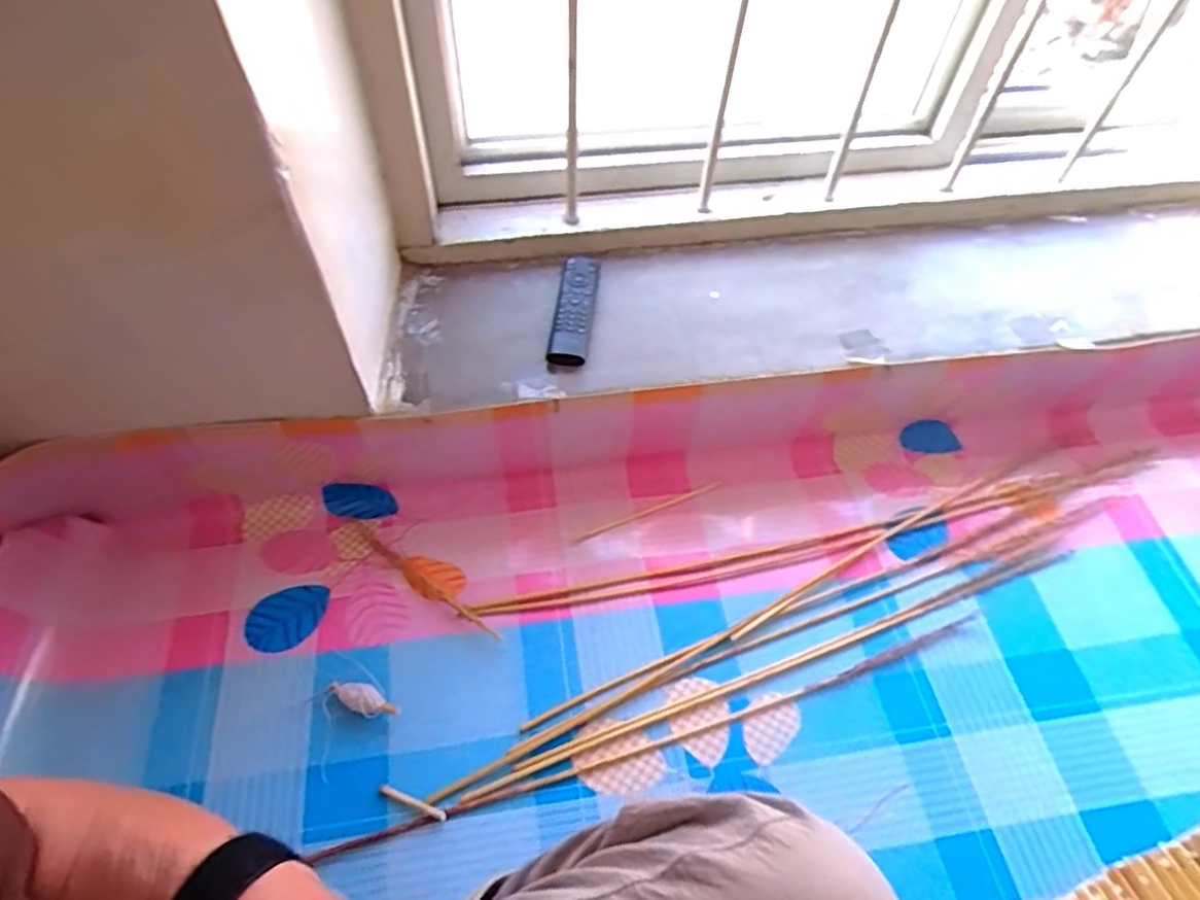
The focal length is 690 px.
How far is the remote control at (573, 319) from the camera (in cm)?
81.6
